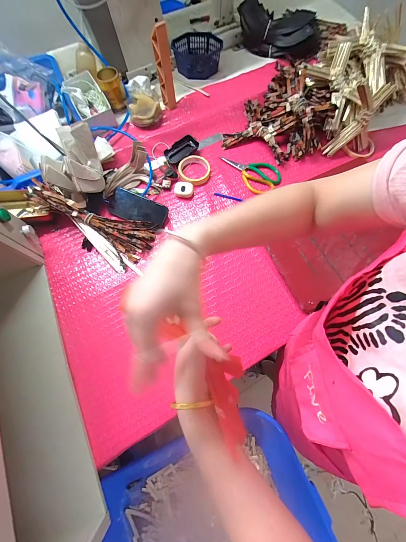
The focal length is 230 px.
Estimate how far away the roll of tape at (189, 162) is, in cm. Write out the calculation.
Edges: (177, 170), (210, 170)
Real size ≈ 9.5 cm
Apparent size = 210 − 177 = 33 px
Distance from the camera = focal length × real size ÷ apparent size = 230 × 9.5 ÷ 33 = 66.2 cm
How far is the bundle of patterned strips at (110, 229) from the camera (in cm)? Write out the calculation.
Edges: (34, 182), (152, 248)
Real size ≈ 34.0 cm
Apparent size = √((152 − 34)² + (248 − 182)²) = 135 px
Distance from the camera = focal length × real size ÷ apparent size = 230 × 34.0 ÷ 135 = 57.9 cm
